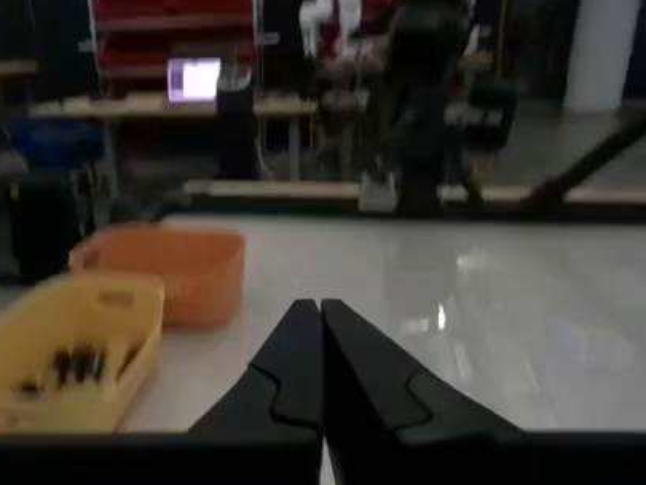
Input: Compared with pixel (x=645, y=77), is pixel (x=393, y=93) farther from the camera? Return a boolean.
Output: false
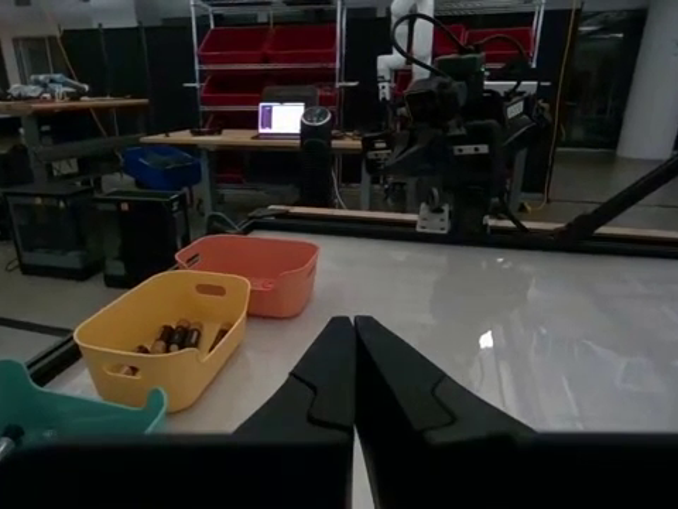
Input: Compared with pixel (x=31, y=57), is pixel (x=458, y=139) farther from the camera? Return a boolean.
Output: false
